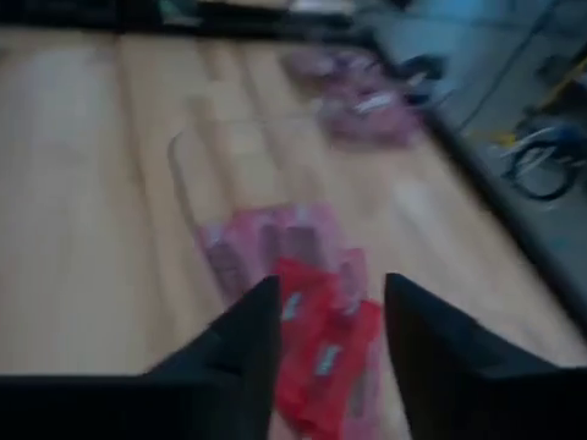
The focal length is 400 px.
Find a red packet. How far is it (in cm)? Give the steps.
Location: (354, 325)
Opposite edges: (317, 361), (358, 376)
Span in pixels = √((358 − 317)² + (376 − 361)²) = 44 px
Real span ≈ 3.4 cm
Distance from the camera = focal length × real span / span in pixels = 400 × 3.4 / 44 = 30.9 cm
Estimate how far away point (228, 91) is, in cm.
49.9
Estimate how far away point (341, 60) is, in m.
0.602
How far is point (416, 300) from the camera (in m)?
0.086
